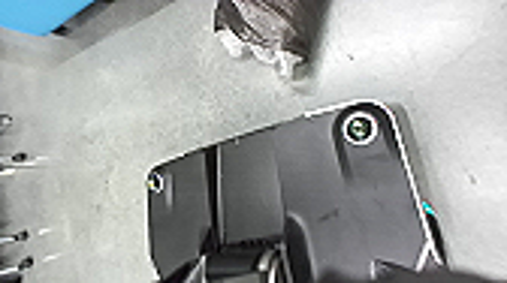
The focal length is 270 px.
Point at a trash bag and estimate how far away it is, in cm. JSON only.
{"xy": [267, 28], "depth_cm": 71.8}
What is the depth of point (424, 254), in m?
0.406
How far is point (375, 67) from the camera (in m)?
0.736
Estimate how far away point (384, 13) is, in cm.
72.8
